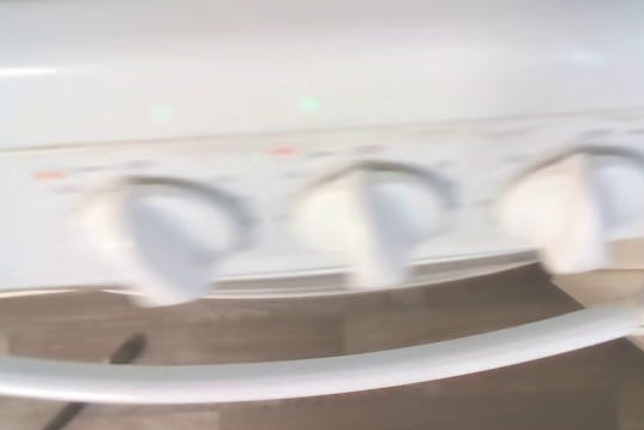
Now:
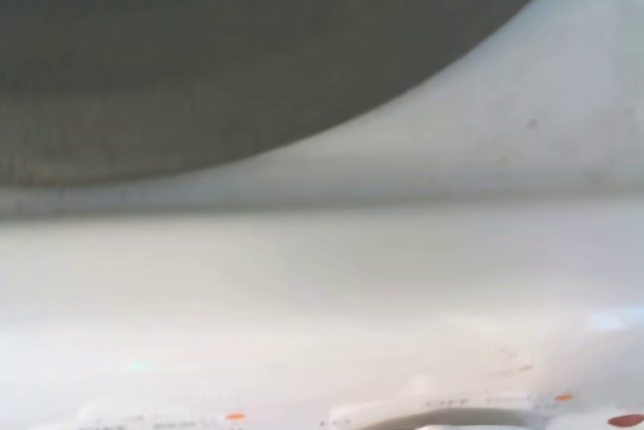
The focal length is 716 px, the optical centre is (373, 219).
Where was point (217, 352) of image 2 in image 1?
out of view
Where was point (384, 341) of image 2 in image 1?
out of view
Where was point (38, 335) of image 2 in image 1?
[625, 29]
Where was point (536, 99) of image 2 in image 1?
out of view
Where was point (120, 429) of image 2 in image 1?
[605, 134]
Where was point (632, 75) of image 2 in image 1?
out of view
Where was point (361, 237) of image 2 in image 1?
out of view
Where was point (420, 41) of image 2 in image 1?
out of view
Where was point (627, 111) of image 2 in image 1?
out of view
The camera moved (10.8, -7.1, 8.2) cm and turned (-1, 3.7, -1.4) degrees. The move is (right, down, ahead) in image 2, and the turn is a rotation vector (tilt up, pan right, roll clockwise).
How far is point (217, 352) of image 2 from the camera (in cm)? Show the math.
Same point in image 1: out of view, so can't triangulate
Depth by eye ≈ 12.1 cm
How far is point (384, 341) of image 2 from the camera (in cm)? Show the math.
Same point in image 1: out of view, so can't triangulate
Depth by eye ≈ 12.3 cm
